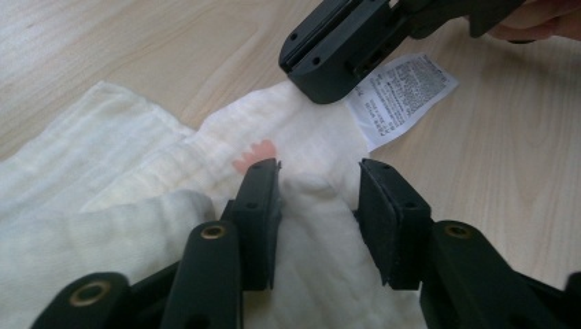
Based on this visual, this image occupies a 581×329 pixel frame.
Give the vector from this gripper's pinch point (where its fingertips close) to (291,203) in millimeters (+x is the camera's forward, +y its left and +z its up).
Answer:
(-21, 9, -5)

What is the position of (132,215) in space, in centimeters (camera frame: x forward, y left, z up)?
(7.9, 4.3, -1.4)

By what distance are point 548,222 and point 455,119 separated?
0.064 metres

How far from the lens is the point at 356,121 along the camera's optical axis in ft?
0.456

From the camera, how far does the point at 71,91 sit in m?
0.124

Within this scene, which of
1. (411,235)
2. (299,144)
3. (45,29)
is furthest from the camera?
(45,29)

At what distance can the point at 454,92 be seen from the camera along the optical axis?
0.543 ft

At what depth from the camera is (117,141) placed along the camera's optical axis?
0.385 feet

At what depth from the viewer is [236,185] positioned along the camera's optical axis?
95 mm

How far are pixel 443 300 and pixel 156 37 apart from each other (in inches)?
6.16

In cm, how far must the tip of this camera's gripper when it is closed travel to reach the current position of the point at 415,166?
5.5

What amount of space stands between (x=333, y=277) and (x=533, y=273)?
10.1cm

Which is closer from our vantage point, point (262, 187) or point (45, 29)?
point (262, 187)

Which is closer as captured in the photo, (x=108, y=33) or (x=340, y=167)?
(x=340, y=167)

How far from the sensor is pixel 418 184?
0.134 meters

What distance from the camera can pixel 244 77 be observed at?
0.470 ft

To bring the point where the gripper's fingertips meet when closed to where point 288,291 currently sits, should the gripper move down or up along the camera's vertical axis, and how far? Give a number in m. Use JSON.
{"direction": "down", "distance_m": 0.027}

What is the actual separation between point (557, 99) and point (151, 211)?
229mm

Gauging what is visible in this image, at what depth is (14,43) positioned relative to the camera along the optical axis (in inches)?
5.07

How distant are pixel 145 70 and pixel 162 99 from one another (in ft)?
0.059

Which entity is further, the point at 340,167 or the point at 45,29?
the point at 45,29

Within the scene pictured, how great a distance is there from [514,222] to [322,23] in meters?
0.122

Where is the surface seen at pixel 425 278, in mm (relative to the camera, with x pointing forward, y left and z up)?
(70, -32, -27)

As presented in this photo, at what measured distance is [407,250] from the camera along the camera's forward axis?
0.070m

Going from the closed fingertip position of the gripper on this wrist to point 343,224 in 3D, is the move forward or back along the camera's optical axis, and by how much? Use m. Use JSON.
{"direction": "back", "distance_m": 0.025}

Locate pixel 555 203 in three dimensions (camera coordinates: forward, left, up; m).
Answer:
(0.144, -0.129, -0.019)

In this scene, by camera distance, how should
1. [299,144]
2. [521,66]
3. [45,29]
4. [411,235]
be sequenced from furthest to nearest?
[521,66]
[45,29]
[299,144]
[411,235]
